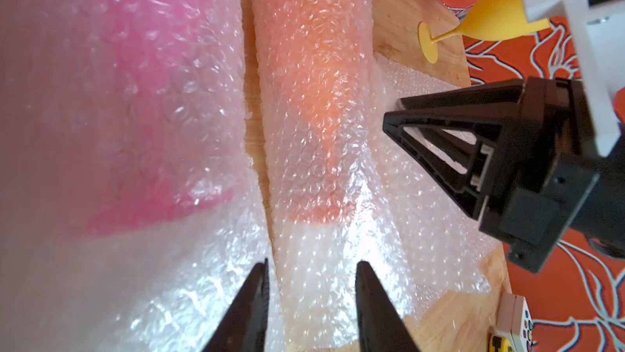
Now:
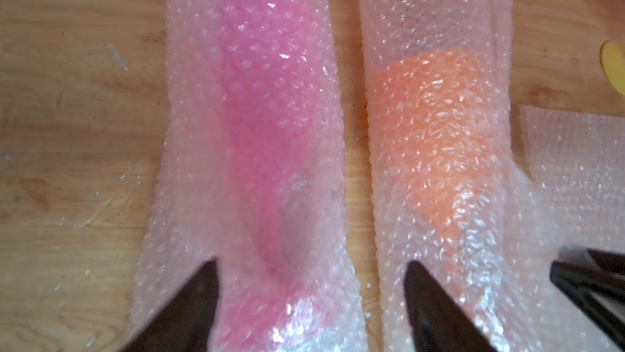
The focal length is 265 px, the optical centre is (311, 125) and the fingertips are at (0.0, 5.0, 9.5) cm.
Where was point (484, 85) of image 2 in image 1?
out of view
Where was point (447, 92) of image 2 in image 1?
out of view
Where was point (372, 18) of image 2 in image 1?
out of view
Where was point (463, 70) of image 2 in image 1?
out of view
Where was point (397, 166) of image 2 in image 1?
[284, 65]
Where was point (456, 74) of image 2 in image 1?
out of view
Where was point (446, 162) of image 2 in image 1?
[326, 53]
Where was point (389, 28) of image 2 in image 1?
out of view
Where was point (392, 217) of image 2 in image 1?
[280, 115]
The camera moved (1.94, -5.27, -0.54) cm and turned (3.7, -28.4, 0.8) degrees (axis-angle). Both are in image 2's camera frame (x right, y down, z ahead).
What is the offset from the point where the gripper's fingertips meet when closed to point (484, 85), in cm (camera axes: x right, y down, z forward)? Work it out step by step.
Match in image 1: out of view, so can't triangulate
Estimated depth ~ 18.0 cm
Right of the camera ~ 11.8 cm
Down from the camera ~ -2.5 cm
Offset = (right, down, depth) - fingertips = (11.8, -2.5, 18.0) - (0.0, 5.0, 9.5) = (11.8, -7.5, 8.5) cm
Between the fingers? no
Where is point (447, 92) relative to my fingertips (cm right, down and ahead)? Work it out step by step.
Match in image 1: out of view, so can't triangulate
Estimated depth ~ 18.2 cm
Right of the camera ~ 9.4 cm
Down from the camera ~ -2.1 cm
Offset = (right, down, depth) - fingertips = (9.4, -2.1, 18.2) - (0.0, 5.0, 9.5) = (9.4, -7.1, 8.7) cm
Between the fingers? no
